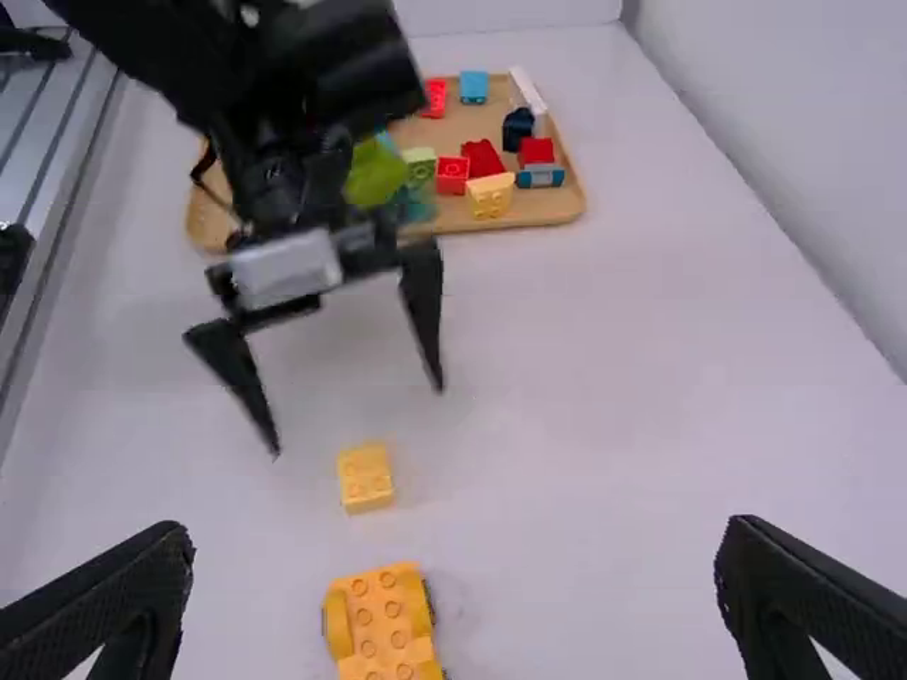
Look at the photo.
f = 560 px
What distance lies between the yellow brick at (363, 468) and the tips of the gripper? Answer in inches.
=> 10.8 inches
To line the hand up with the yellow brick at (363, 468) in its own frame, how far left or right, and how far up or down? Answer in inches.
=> 2.4 inches to the left / 6.1 inches down
